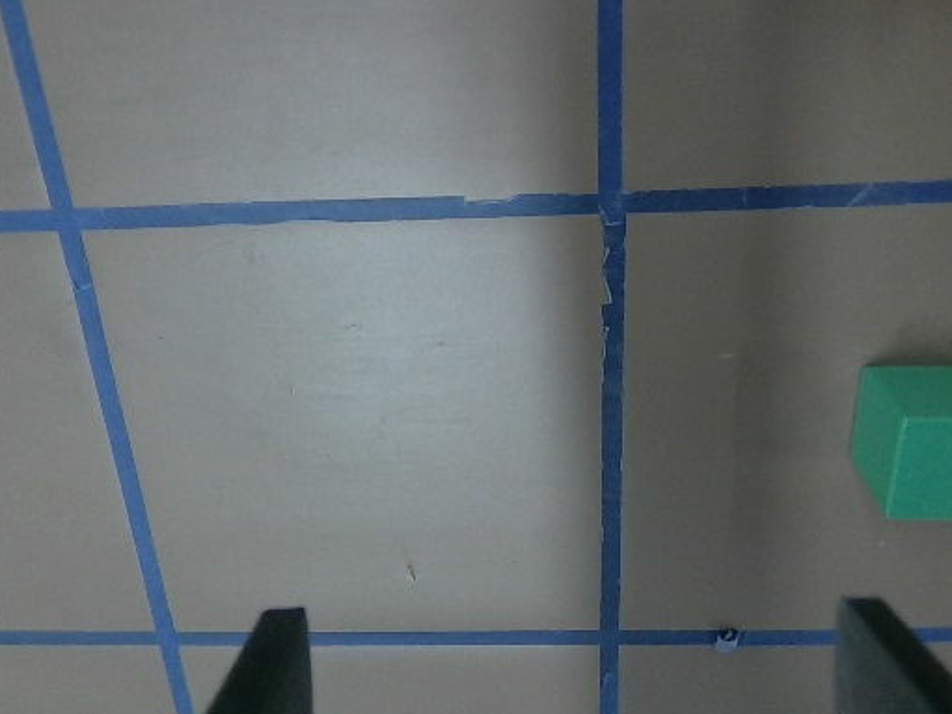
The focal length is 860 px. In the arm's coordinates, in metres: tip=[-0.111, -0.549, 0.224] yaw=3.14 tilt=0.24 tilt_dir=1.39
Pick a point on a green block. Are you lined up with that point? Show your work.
Green block: pixel (934, 450)
Where the gripper would land: (552, 259)
Offset right in the picture: about 0.155 m
Offset up in the picture: about -0.069 m
Picture right, in the arm's axes = (cos(yaw), sin(yaw)) = (cos(3.14), sin(3.14)) = (-1.000, 0.002)
Picture up, in the arm's axes = (-sin(yaw), cos(yaw)) = (-0.002, -1.000)
Move = offset right * picture right + offset up * picture up = 0.155 * (-1.000, 0.002) + (-0.069) * (-0.002, -1.000) = (-0.155, 0.069) m
Goal = tip + move = (-0.111, -0.549) + (-0.155, 0.069) = (-0.266, -0.480) m
Distance to move = sqrt((-0.155)^2 + 0.069^2) = 0.170 m
Lined up (within 0.02 m)? 0.170 >= 0.02, so no
